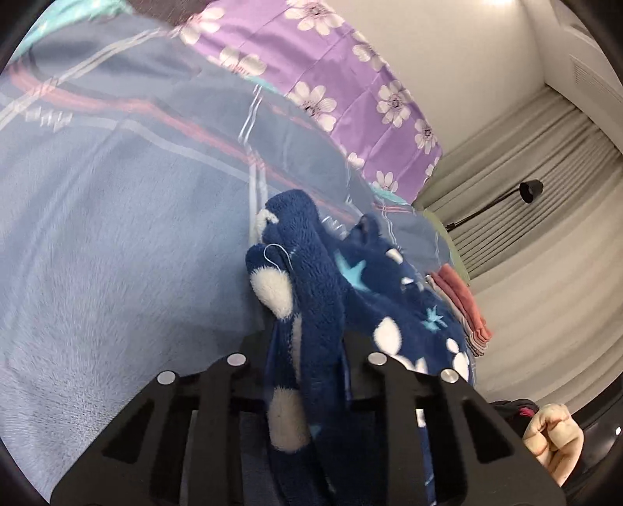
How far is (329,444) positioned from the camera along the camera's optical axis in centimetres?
7.0

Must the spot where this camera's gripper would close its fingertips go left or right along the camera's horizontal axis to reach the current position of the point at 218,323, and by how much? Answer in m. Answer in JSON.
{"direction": "left", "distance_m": 0.051}

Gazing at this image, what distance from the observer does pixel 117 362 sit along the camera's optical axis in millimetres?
73

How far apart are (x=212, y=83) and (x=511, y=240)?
1.586 m

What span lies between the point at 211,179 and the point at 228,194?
0.82 inches

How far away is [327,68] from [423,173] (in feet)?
2.803

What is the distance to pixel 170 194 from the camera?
5.75 inches

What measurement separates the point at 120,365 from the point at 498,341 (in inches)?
59.31

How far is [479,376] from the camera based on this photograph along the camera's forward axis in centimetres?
96.7

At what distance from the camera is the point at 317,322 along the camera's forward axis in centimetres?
9.6

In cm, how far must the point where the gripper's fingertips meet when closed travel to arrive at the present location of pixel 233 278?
5.6

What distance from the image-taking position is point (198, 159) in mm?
187

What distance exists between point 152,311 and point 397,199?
1.084 m

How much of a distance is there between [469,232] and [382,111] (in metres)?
0.912

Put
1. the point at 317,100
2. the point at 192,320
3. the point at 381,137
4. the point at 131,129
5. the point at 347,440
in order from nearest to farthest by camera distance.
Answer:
the point at 347,440
the point at 192,320
the point at 131,129
the point at 317,100
the point at 381,137

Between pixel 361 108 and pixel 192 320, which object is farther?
pixel 361 108

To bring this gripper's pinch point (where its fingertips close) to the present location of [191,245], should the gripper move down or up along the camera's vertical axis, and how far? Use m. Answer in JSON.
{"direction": "up", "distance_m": 0.040}

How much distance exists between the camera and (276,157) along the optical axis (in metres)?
0.421

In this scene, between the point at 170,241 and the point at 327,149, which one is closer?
the point at 170,241

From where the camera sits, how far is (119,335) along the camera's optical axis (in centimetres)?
8.0

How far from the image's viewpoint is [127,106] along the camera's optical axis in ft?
0.501

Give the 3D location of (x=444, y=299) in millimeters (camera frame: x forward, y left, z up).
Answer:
(673, -435, -146)

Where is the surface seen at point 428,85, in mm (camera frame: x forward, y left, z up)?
(981, -674, 951)

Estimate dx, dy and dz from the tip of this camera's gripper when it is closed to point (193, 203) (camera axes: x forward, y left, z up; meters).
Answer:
(0.027, 0.084, 0.071)

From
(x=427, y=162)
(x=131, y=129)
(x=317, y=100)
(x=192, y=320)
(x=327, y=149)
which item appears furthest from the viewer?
(x=427, y=162)

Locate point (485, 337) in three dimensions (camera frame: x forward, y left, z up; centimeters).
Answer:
(56.7, -54.9, -26.1)

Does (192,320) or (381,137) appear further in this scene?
(381,137)
